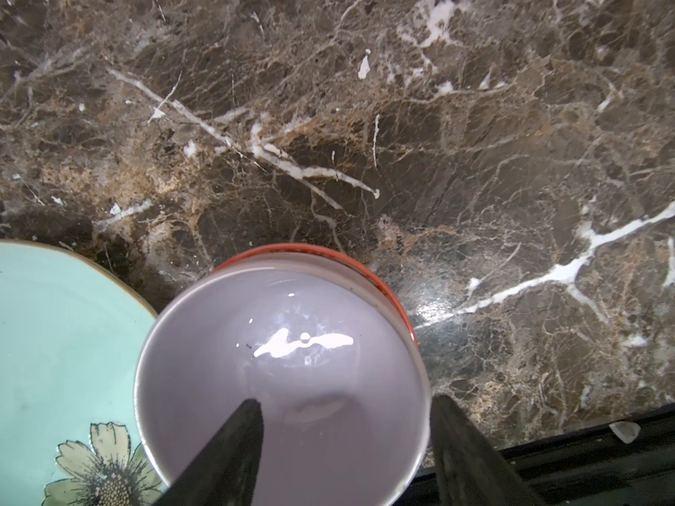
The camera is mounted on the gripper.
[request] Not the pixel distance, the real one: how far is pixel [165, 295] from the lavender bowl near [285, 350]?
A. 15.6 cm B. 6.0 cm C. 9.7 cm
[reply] C
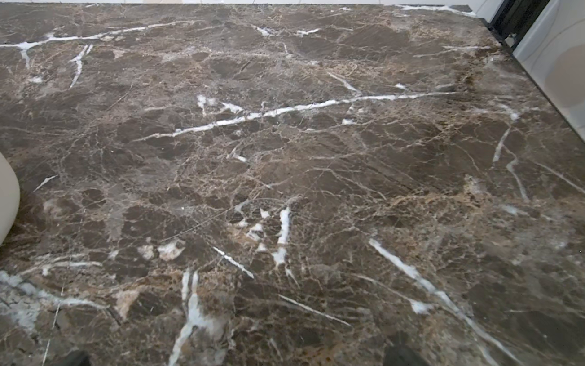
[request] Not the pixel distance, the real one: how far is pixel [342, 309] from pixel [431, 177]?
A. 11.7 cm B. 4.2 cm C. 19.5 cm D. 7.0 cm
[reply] A
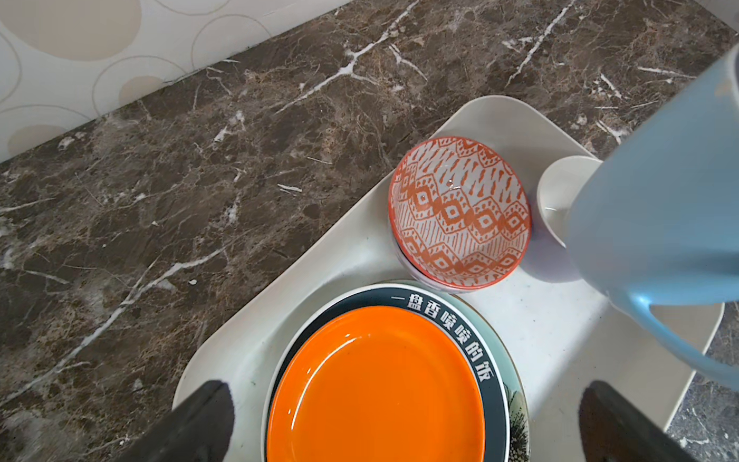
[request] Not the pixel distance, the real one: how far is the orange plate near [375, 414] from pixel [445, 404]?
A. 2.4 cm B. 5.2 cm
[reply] B
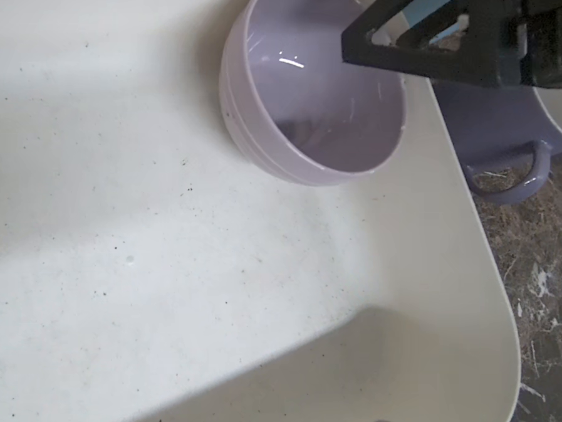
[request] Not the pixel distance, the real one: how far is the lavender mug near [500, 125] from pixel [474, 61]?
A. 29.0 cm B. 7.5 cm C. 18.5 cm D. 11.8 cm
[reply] C
